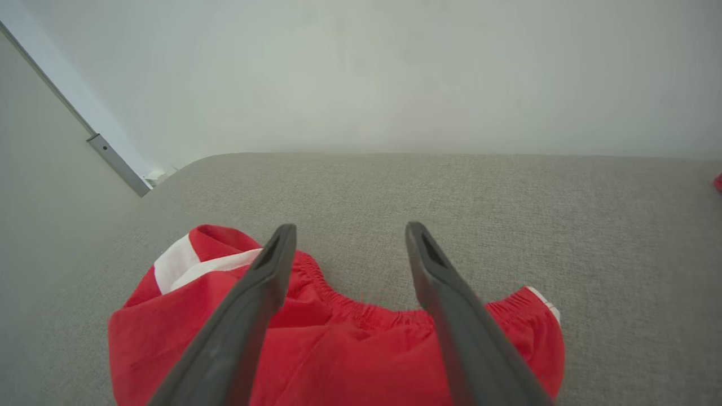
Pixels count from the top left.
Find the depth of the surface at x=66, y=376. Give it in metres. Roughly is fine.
0.22 m
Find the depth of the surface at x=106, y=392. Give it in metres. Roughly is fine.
0.20 m
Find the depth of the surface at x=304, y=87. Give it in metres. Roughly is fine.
0.50 m
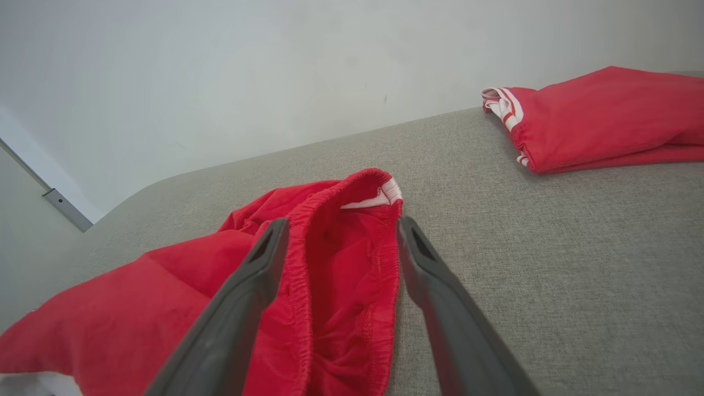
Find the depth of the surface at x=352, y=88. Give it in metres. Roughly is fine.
0.53 m
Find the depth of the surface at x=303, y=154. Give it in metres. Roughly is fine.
0.40 m
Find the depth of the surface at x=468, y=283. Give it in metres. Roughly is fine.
0.16 m
